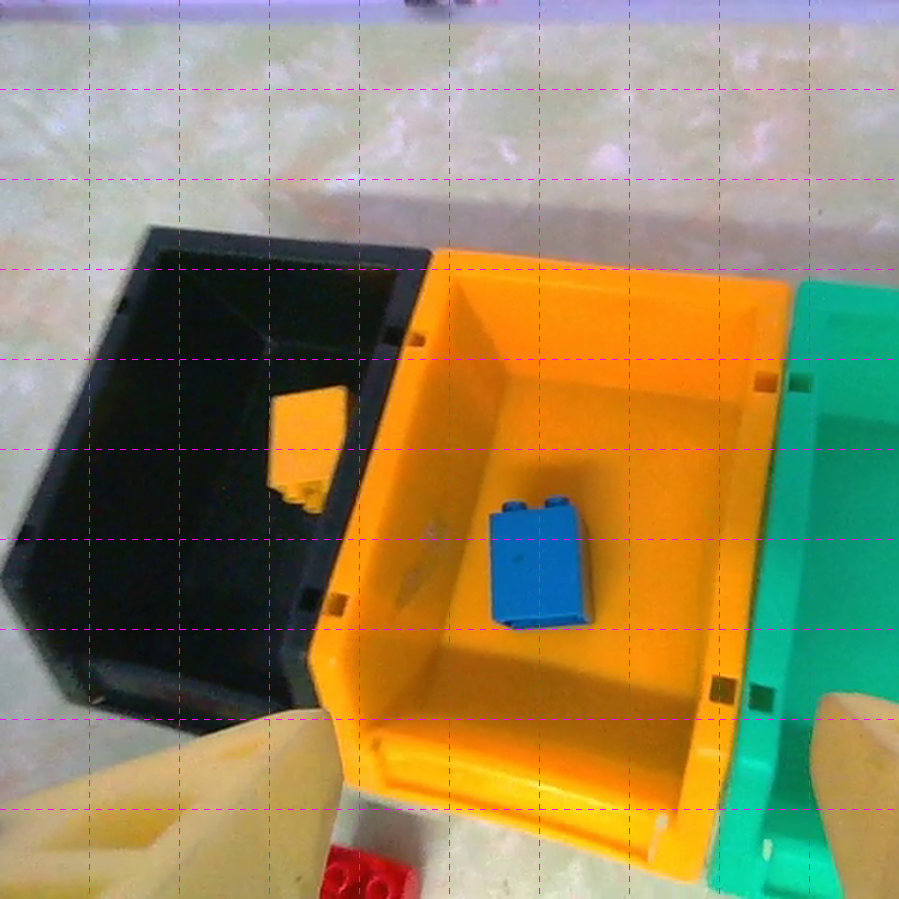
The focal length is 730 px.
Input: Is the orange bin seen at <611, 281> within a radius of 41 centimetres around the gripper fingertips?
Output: yep
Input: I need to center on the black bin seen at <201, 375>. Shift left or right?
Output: left
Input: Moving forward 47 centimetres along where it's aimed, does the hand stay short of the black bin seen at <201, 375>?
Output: nope
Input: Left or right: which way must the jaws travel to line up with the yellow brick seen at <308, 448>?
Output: left
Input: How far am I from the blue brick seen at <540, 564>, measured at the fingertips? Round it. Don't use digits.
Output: sixteen centimetres
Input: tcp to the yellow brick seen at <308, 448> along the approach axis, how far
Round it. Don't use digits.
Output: nineteen centimetres
